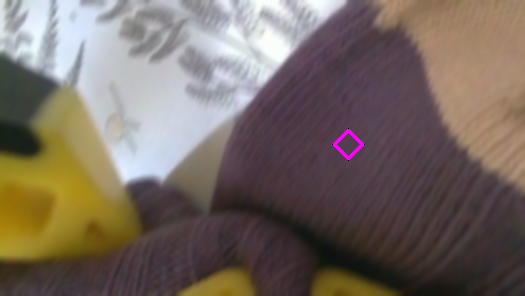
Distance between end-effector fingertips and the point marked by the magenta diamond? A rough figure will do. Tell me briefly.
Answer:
Something like 3cm.
